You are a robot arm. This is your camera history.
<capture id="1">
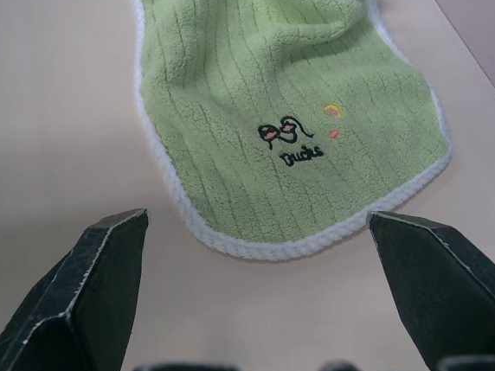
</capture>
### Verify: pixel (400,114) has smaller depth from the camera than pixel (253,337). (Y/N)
N

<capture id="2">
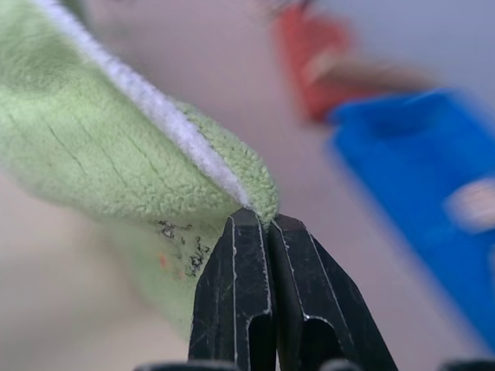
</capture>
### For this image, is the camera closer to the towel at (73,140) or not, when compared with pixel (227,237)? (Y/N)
N

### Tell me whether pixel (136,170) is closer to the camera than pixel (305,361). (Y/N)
N

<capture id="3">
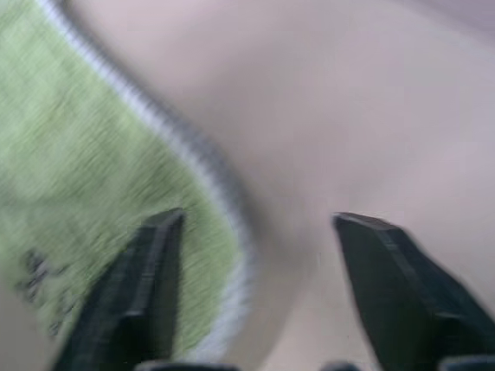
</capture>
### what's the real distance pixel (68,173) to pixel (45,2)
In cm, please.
12.9

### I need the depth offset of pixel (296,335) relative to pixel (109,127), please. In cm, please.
-4.7

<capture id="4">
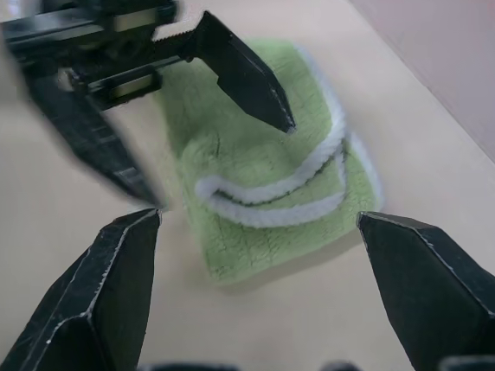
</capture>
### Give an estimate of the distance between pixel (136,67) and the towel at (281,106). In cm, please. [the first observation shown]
9.9

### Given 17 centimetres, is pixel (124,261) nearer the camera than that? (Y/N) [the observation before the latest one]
Y

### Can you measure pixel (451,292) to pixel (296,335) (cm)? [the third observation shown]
7.9

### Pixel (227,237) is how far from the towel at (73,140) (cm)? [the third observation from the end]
8.9

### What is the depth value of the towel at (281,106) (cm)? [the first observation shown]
23.2

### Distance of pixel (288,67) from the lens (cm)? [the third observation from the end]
51.7

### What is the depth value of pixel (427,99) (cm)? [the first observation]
26.0

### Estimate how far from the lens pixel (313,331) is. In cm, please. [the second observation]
6.1

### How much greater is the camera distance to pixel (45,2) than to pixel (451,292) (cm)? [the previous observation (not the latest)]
15.0

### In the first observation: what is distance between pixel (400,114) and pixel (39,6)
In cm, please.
26.1

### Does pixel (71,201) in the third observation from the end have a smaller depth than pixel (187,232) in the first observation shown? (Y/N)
Y

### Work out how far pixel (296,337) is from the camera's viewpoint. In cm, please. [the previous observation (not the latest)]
13.5

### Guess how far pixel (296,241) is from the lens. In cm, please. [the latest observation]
21.0

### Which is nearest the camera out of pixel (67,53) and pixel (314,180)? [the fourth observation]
pixel (67,53)

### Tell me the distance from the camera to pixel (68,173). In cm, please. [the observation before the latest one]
17.4

